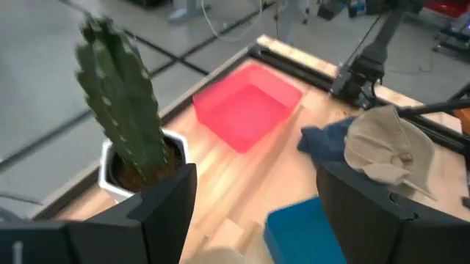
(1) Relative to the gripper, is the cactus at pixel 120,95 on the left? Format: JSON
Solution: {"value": true}
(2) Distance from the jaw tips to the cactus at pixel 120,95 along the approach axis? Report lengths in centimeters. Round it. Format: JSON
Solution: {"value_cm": 12}
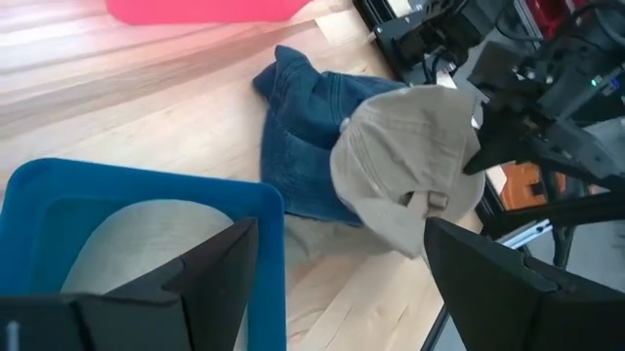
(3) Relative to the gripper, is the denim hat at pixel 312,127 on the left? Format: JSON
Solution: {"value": true}
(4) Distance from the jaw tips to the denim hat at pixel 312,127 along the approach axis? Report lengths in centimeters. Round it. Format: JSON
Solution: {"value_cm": 24}
